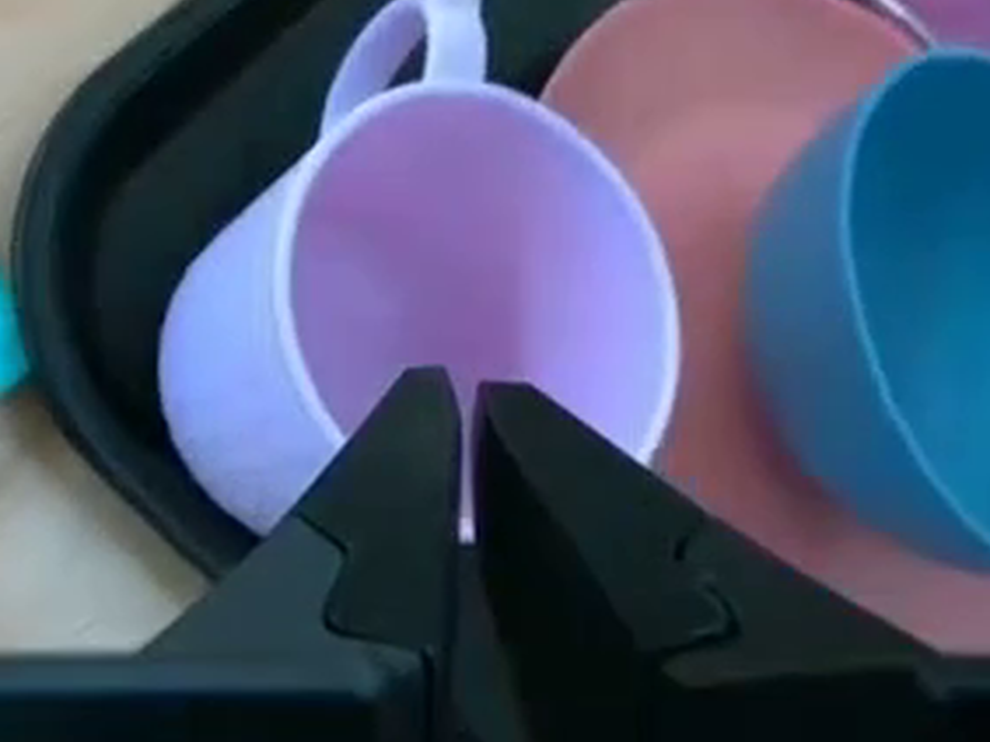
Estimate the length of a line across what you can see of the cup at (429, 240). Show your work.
Actual size ≈ 10.1 cm
Opposite edges: (175, 290), (638, 201)
Size in the image = √((638 - 175)² + (290 - 201)²) = 471 px
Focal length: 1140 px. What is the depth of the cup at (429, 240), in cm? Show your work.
Depth = focal length · actual size / size in the image = 1140 · 10.1 / 471 = 24.4 cm
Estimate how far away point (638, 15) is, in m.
0.36
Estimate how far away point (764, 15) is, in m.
0.38
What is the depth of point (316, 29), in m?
0.32
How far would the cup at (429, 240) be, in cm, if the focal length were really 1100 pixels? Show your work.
Depth = focal length · actual size / size in the image = 1100 · 10.1 / 471 = 23.6 cm
